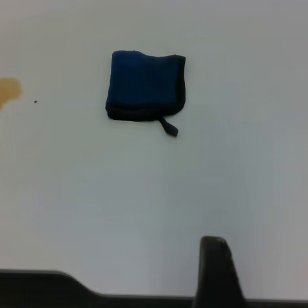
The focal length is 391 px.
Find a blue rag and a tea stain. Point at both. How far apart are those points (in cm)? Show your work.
Blue rag: at (145, 86), depth ≈ 56.6 cm
Tea stain: at (1, 93), depth ≈ 58.2 cm
Gap in the image plane ≈ 21.3 cm
Depth gap = 58.2 - 56.6 = 1.6 cm
Straight-line distance = √(gap in the image plane² + depth gap²) = √(21.3² + 1.6²) = 21.4 cm
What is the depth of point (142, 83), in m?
0.568
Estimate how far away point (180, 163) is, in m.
0.521
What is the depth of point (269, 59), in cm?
60.3
